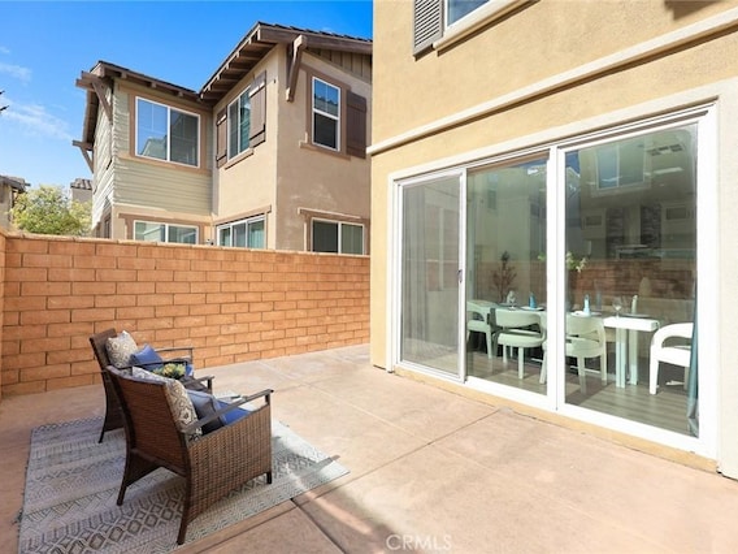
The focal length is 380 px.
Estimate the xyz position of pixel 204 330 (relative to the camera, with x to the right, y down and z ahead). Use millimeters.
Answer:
(-2478, 813, 5706)

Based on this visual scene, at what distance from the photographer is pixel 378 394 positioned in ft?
14.9

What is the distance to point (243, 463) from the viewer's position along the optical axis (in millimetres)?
2419

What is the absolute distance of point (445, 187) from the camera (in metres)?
4.84

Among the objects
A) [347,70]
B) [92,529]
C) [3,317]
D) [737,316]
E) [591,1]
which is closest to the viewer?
[92,529]

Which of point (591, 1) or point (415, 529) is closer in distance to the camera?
point (415, 529)

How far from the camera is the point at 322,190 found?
866cm

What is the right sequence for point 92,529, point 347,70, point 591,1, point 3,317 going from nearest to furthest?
point 92,529 → point 591,1 → point 3,317 → point 347,70

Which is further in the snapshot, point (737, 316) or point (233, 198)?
point (233, 198)

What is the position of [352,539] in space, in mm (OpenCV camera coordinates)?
(-90, 1457, 2097)

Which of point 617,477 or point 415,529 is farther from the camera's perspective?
point 617,477

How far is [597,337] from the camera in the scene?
402 centimetres

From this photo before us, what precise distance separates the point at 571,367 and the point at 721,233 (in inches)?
66.2

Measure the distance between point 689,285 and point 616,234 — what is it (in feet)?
2.99

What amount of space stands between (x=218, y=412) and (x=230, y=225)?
26.4 ft

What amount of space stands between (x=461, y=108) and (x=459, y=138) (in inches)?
13.7

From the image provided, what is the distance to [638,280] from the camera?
3739mm

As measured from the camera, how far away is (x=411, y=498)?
2.45 m

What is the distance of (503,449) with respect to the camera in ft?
10.3

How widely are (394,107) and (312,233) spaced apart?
377 cm

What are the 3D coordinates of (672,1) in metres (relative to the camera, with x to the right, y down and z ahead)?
(2.44, -2.21, 3.00)

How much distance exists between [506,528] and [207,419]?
71.7 inches

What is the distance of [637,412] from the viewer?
10.9ft
